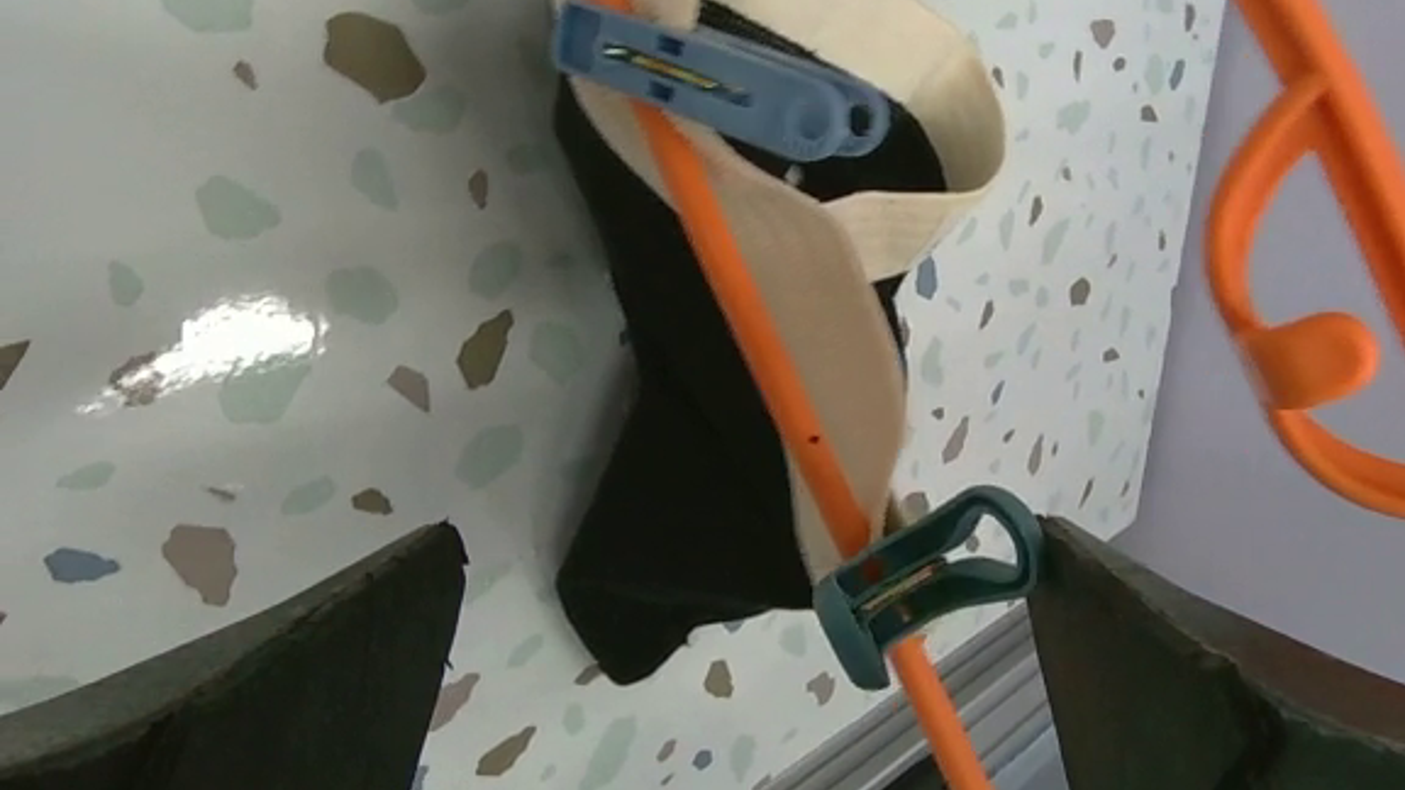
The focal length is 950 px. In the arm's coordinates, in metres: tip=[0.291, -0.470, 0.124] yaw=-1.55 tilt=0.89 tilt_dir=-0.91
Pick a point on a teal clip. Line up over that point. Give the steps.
Teal clip: pixel (928, 562)
Where the gripper would land: (422, 365)
Error right in the image ≈ 0.019 m
Error up in the image ≈ -0.003 m
Image right, in the arm's axes = (cos(yaw), sin(yaw)) = (cos(-1.55), sin(-1.55)) = (0.021, -1.000)
Image up, in the arm's axes = (-sin(yaw), cos(yaw)) = (1.000, 0.021)
Move = error right × image right + error up × image up = 0.019 × (0.021, -1.000) + (-0.003) × (1.000, 0.021) = (-0.003, -0.019) m
Target = tip + move = (0.291, -0.470) + (-0.003, -0.019) = (0.288, -0.489) m
Distance to move = √((-0.003)² + (-0.019)²) = 0.019 m
Lined up before moving (within 0.02 m)? 0.019 < 0.02, so yes
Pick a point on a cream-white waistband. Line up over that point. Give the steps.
Cream-white waistband: pixel (854, 262)
Where the gripper would land: (422, 365)
Error right in the image ≈ 0.035 m
Error up in the image ≈ 0.035 m
Image right, in the arm's axes = (cos(yaw), sin(yaw)) = (cos(-1.55), sin(-1.55)) = (0.021, -1.000)
Image up, in the arm's axes = (-sin(yaw), cos(yaw)) = (1.000, 0.021)
Move = error right × image right + error up × image up = 0.035 × (0.021, -1.000) + 0.035 × (1.000, 0.021) = (0.036, -0.034) m
Target = tip + move = (0.291, -0.470) + (0.036, -0.034) = (0.327, -0.504) m
Distance to move = √(0.036² + (-0.034)²) = 0.050 m
Lined up before moving (within 0.02 m)? 0.050 ≥ 0.02, so no
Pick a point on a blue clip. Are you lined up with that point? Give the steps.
Blue clip: pixel (720, 79)
Where the gripper would land: (422, 365)
Error right in the image ≈ 0.012 m
Error up in the image ≈ 0.067 m
Image right, in the arm's axes = (cos(yaw), sin(yaw)) = (cos(-1.55), sin(-1.55)) = (0.021, -1.000)
Image up, in the arm's axes = (-sin(yaw), cos(yaw)) = (1.000, 0.021)
Move = error right × image right + error up × image up = 0.012 × (0.021, -1.000) + 0.067 × (1.000, 0.021) = (0.067, -0.011) m
Target = tip + move = (0.291, -0.470) + (0.067, -0.011) = (0.358, -0.481) m
Distance to move = √(0.067² + (-0.011)²) = 0.068 m
Lined up (within 0.02 m)? 0.068 ≥ 0.02, so no
